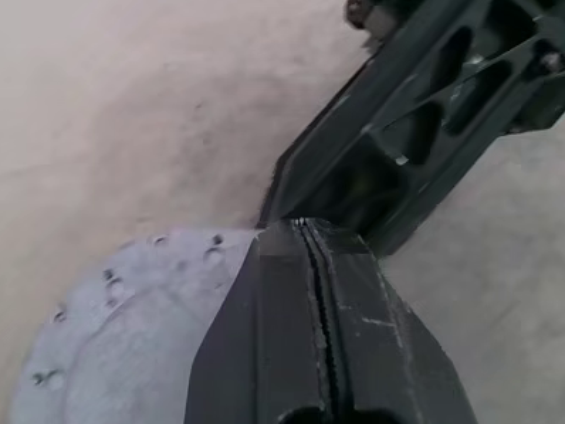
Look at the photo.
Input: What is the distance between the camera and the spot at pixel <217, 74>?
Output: About 226 millimetres.
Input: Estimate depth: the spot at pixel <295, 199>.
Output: About 117 millimetres.
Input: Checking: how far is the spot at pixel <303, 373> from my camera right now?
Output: About 61 millimetres.
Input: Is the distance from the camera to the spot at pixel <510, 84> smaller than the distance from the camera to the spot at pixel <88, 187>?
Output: Yes.
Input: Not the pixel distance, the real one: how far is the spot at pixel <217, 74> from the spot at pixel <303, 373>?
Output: About 183 millimetres.
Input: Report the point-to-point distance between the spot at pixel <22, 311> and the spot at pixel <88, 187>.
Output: About 50 millimetres.
